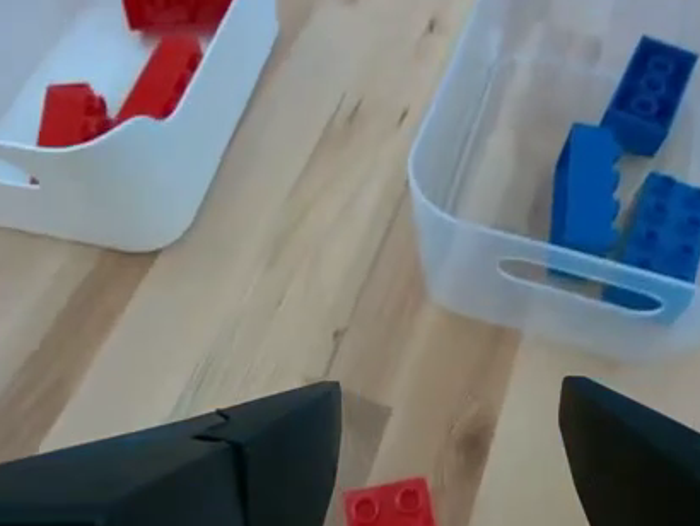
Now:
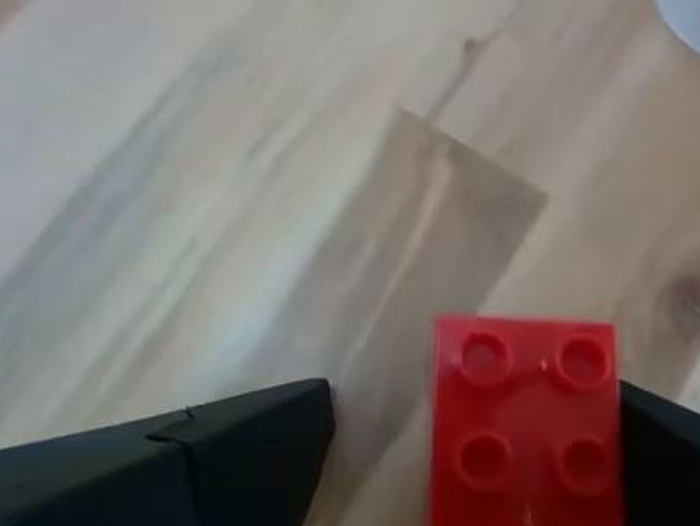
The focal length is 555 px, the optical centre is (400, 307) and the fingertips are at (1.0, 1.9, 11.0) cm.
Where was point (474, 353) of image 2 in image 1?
[361, 508]
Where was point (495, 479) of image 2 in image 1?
out of view
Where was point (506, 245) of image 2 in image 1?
[373, 443]
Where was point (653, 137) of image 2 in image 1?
[438, 363]
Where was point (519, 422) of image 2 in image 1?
out of view
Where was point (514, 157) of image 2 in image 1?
[370, 392]
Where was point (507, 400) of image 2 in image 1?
out of view
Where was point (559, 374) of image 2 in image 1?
[398, 509]
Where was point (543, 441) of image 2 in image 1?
out of view
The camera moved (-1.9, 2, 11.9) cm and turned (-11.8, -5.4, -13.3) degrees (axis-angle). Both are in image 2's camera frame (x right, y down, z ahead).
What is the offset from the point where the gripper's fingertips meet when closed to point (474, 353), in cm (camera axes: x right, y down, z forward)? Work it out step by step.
Match in image 1: (361, 508)
Lens distortion: small
Without the rotation = (361, 508) rotated by (11.8, 5.4, 13.3) degrees = (384, 379)
Shift in x = 384 − 474 = -90 px
Pixels from centre = 384 − 400 = -16 px
Depth = (focal length × move right − pixels from centre × move ahead) ÷ shift = (555 × (-1.9) − (-16) × 11.9) ÷ (-90) = (-1054.5 − (-190.4)) ÷ (-90) = -864.1 ÷ (-90) = 9.6 cm
Right of the camera = (x − centre x) × depth ÷ focal length = (474 − 400) × 9.6 ÷ 555 = 1.3 cm
Down from the camera = (y − centre y) × depth ÷ focal length = (353 − 307) × 9.6 ÷ 555 = 0.8 cm
From the fingertips = (right, down, depth) − fingertips = (1.3, 0.8, 9.6) − (1.0, 1.9, 11.0) = (0.3, -1.1, -1.4) cm
Between the fingers? maybe
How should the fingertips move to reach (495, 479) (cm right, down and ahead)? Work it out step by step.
Match in image 1: out of view, so can't triangulate
Estimated depth ≈ 9.0 cm
Right of the camera = (x − centre x) × depth ÷ focal length = (495 − 400) × 9.0 ÷ 555 = 1.5 cm
Down from the camera = (y − centre y) × depth ÷ focal length = (479 − 307) × 9.0 ÷ 555 = 2.8 cm
From the fingertips = (right, down, depth) − fingertips = (1.5, 2.8, 9.0) − (1.0, 1.9, 11.0) = (0.5, 0.9, -2.0) cm
Between the fingers? yes
